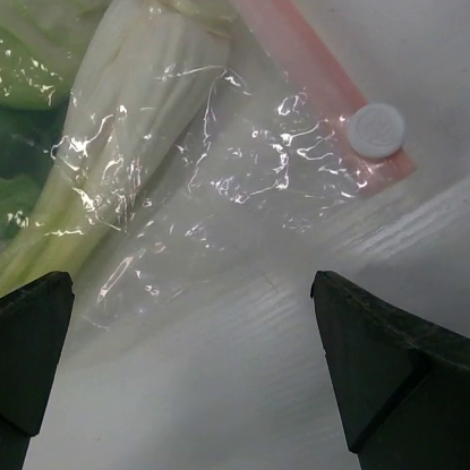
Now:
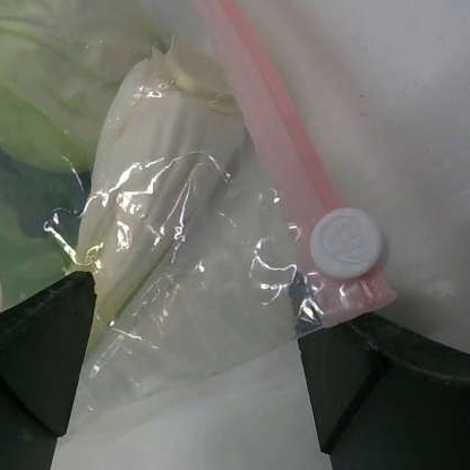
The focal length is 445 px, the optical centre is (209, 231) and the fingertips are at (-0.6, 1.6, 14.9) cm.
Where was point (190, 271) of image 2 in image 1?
[189, 178]
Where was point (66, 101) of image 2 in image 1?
[46, 29]
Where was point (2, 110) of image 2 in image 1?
out of view
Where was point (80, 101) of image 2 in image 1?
[60, 29]
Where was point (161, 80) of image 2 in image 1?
[154, 6]
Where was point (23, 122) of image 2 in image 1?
out of view
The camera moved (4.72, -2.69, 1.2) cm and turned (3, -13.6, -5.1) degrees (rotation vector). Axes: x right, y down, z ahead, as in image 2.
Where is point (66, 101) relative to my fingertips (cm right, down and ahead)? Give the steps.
Same point in image 1: (46, 29)
Lens distortion: small
Without the rotation = (46, 29) rotated by (-3, 13.6, 5.1) degrees = (176, 58)
Shift in x = 176 − 66 = 110 px
Pixels from centre = 176 − 209 = -33 px
Depth = (focal length × move right − pixels from centre × move ahead) ÷ shift = (445 × 4.72 − (-33) × 1.2) ÷ 110 = (2100.4 − (-39.6)) ÷ 110 = 2140 ÷ 110 = 19.5 cm
Right of the camera = (x − centre x) × depth ÷ focal length = (66 − 209) × 19.5 ÷ 445 = -6.3 cm
Down from the camera = (y − centre y) × depth ÷ focal length = (101 − 231) × 19.5 ÷ 445 = -5.7 cm
Offset = (right, down, depth) − fingertips = (-6.3, -5.7, 19.5) − (-0.6, 1.6, 14.9) = (-5.7, -7.3, 4.6) cm
Between the fingers? no
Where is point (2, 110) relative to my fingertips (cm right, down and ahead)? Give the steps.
Same point in image 1: out of view, so can't triangulate
Estimated depth ≈ 19.5 cm
Right of the camera ≈ -9.2 cm
Down from the camera ≈ -5.4 cm
Offset = (right, down, depth) − fingertips = (-9.2, -5.4, 19.5) − (-0.6, 1.6, 14.9) = (-8.6, -7.0, 4.6) cm
Between the fingers? no
